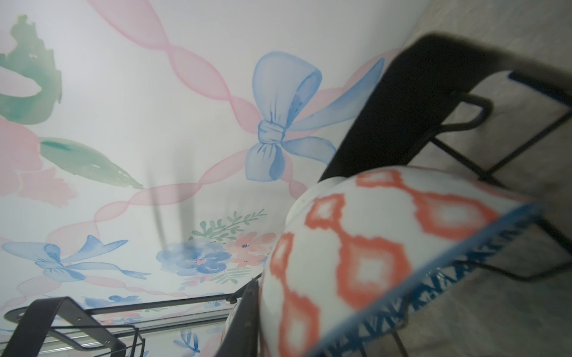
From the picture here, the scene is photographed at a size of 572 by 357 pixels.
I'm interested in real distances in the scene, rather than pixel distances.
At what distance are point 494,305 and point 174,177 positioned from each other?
26.8 centimetres

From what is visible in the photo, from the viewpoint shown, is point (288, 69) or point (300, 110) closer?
point (288, 69)

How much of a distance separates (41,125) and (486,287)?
32.6 centimetres

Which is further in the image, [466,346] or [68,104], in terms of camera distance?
[68,104]

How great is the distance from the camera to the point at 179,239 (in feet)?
1.093

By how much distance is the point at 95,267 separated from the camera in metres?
0.354

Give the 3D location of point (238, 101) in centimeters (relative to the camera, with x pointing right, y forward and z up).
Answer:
(-2.9, 18.5, 6.7)

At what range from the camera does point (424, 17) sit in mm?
141

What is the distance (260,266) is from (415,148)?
419 millimetres

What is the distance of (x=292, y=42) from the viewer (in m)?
0.157

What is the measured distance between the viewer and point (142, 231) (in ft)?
0.989

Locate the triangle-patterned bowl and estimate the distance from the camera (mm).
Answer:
[356, 247], 54 mm

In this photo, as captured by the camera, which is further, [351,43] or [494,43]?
[351,43]

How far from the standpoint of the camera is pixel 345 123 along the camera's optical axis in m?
0.218

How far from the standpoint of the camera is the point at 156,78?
16.0 cm

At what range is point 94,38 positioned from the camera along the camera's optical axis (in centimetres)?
13.7

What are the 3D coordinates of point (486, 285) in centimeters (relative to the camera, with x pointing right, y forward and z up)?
(10.7, 9.8, -4.9)

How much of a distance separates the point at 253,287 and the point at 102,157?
0.212 metres
